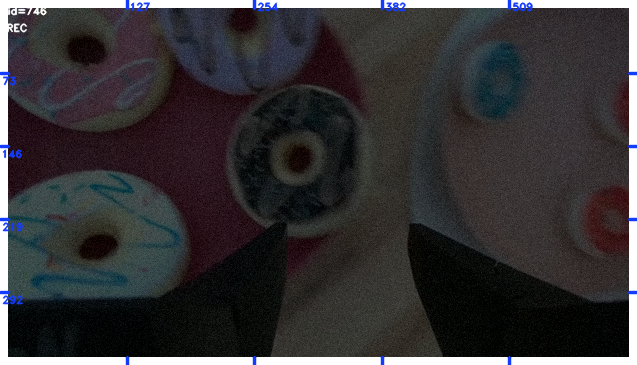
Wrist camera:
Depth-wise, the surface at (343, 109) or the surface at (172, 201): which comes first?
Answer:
surface at (343, 109)
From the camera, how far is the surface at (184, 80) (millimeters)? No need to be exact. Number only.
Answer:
183
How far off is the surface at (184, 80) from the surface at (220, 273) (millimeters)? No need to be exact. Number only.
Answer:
150
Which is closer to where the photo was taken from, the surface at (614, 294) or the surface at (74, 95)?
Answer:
surface at (74, 95)
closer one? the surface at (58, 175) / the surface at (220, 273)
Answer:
surface at (220, 273)
